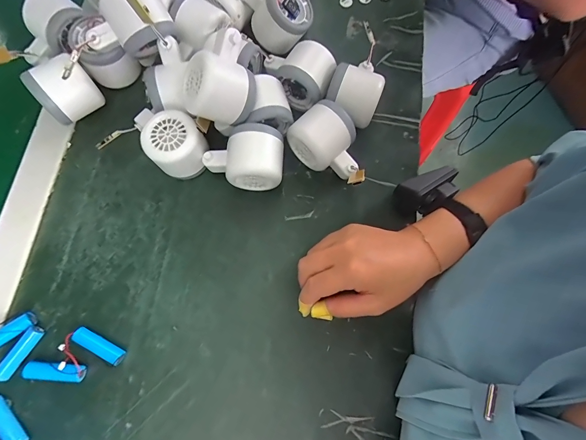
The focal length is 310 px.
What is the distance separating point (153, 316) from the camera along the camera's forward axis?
314 millimetres

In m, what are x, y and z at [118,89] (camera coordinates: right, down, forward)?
(-0.211, -0.158, 0.374)

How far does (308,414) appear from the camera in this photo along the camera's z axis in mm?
300

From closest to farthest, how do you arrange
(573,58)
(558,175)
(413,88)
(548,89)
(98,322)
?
(558,175) < (98,322) < (413,88) < (573,58) < (548,89)

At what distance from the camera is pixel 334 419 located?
0.297m

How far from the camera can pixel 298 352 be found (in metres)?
0.315

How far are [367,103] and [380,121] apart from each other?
0.056 metres

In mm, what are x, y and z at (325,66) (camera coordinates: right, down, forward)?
(35, -166, 335)

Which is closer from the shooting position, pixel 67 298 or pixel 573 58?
pixel 67 298

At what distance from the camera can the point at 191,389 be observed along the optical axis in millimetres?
301

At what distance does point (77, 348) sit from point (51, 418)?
0.066 metres

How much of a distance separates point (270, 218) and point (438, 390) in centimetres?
22.0

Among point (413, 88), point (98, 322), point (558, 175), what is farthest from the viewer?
point (413, 88)

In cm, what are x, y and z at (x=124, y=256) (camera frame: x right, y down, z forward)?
(-17.9, 3.9, 32.9)

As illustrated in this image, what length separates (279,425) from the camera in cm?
29.8

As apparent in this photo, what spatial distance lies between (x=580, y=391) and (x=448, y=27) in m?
0.670

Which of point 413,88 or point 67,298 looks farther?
point 413,88

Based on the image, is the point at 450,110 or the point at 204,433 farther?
the point at 450,110

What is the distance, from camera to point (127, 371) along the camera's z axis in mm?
301

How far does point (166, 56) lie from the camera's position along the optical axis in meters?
0.324

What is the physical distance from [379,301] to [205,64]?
264mm

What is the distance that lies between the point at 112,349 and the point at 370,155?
0.340 m

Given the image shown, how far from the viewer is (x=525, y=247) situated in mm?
249
